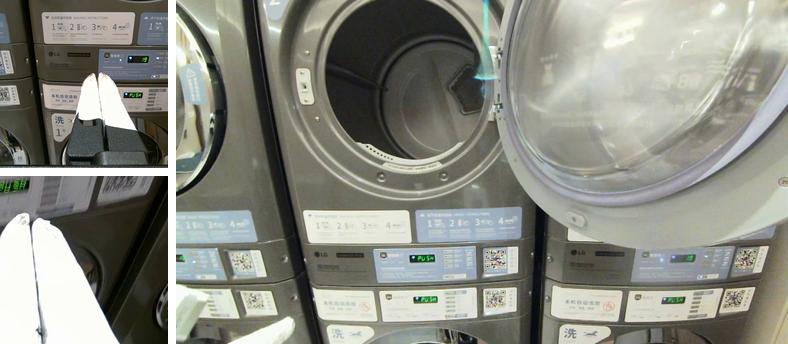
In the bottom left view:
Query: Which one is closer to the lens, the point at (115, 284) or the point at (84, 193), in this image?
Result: The point at (84, 193)
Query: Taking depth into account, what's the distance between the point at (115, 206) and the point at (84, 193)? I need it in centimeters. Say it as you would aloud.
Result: Nine centimetres
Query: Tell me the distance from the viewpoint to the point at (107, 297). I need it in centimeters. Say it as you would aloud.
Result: Ninety-four centimetres
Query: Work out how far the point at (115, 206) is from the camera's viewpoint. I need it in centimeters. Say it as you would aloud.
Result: Sixty-six centimetres
